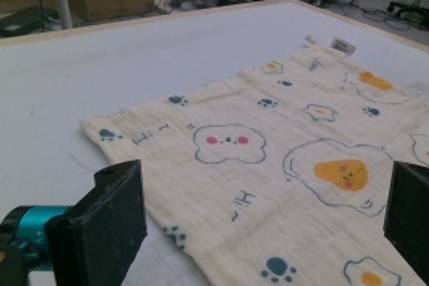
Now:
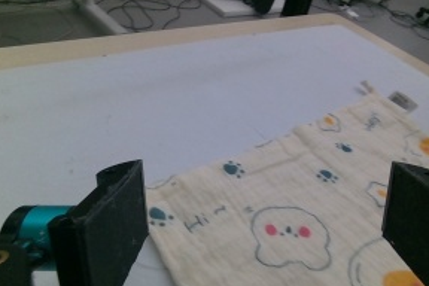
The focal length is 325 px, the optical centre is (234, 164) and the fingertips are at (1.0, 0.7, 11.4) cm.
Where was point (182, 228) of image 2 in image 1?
[129, 142]
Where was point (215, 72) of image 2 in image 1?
[167, 40]
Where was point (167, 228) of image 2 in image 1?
[116, 142]
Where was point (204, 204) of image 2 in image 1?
[150, 125]
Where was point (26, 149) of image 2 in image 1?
out of view
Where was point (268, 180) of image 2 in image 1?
[211, 108]
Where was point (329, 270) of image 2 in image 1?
[264, 163]
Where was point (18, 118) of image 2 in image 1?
out of view
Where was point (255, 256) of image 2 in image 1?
[195, 157]
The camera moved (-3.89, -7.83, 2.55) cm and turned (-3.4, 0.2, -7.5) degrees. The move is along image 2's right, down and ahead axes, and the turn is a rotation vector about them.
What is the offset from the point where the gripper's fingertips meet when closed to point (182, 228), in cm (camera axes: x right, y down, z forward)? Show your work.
In image 1: (129, 142)
Lens distortion: small
Without the rotation = (129, 142) rotated by (3.4, -0.2, 7.5) degrees = (132, 109)
Parallax in y = 109 - 228 = -119 px
Pixels from centre = 109 - 164 = -55 px
Depth = (focal length · move down - pixels from centre · move ahead) / parallax = (325 · (-7.83) - (-55) · 2.55) / (-119) = (-2544.75 - (-140.25)) / (-119) = -2404.5 / (-119) = 20.2 cm
Right of the camera = (x - centre x) · depth / focal length = (182 - 234) · 20.2 / 325 = -3.2 cm
Down from the camera = (y - centre y) · depth / focal length = (228 - 164) · 20.2 / 325 = 4.0 cm
Offset = (right, down, depth) - fingertips = (-3.2, 4.0, 20.2) - (1.0, 0.7, 11.4) = (-4.2, 3.3, 8.8) cm
Would closing now pinch that exact spot? no
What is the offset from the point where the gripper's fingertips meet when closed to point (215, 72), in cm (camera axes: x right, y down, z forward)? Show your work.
In image 1: (167, 40)
Lens distortion: small
Without the rotation = (167, 40) rotated by (3.4, -0.2, 7.5) degrees = (183, 9)
Parallax in y = 9 - 72 = -63 px
Pixels from centre = 9 - 164 = -155 px
Depth = (focal length · move down - pixels from centre · move ahead) / parallax = (325 · (-7.83) - (-155) · 2.55) / (-63) = (-2544.75 - (-395.25)) / (-63) = -2149.5 / (-63) = 34.1 cm
Right of the camera = (x - centre x) · depth / focal length = (215 - 234) · 34.1 / 325 = -2.0 cm
Down from the camera = (y - centre y) · depth / focal length = (72 - 164) · 34.1 / 325 = -9.7 cm
Offset = (right, down, depth) - fingertips = (-2.0, -9.7, 34.1) - (1.0, 0.7, 11.4) = (-3.0, -10.4, 22.7) cm
Would closing now pinch that exact spot? no
